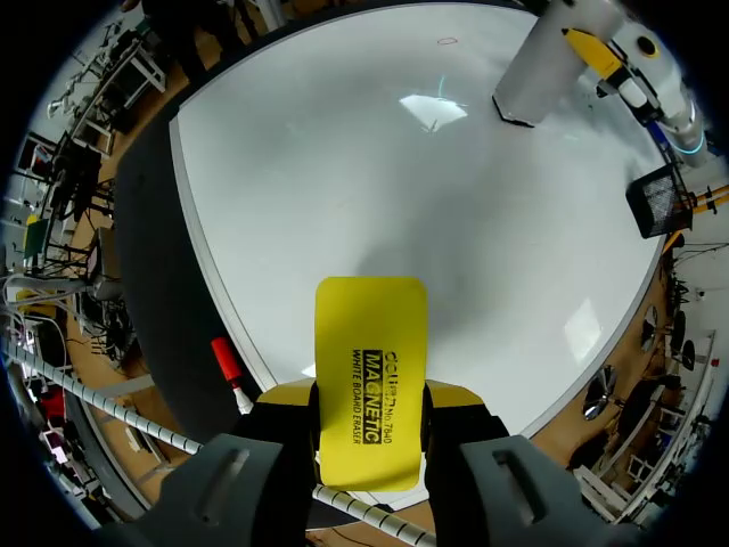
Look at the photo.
> Distance of the surface at [279, 129] from the lens? Report lengths in cm. Tell me briefly.
Around 18.8 cm.
> Next: the surface at [304, 370] or the surface at [367, 284], which is closer to the camera? Tell me briefly.
The surface at [367, 284] is in front.
> Which of these is closer to the viewer: the surface at [564, 236] or the surface at [357, 427]? Tell me briefly.
The surface at [357, 427] sits closer.
> What's the depth of the yellow eraser at [370, 382] in this frame? Report lengths in cm. Tell me briefly.
9.1 cm or so.
> Tell me the distance from the viewpoint to the surface at [213, 367]. Report lengths in cm. Tell me briefly.
Maybe 17.9 cm.
> Estimate how far from the lens the surface at [286, 402] is. Report lengths in cm. Tell me briefly.
It's about 7.6 cm away.
